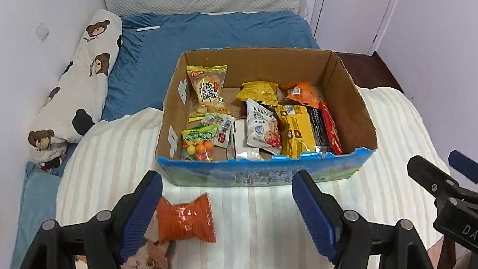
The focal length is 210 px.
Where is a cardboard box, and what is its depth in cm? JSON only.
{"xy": [276, 65], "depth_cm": 43.5}
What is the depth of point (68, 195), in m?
0.327
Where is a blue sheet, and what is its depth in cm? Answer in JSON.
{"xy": [147, 59], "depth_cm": 111.7}
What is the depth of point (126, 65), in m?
1.090
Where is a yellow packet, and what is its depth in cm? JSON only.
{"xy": [259, 91], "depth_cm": 41.5}
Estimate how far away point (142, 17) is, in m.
1.329
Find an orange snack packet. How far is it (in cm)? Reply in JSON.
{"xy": [179, 221], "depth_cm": 29.3}
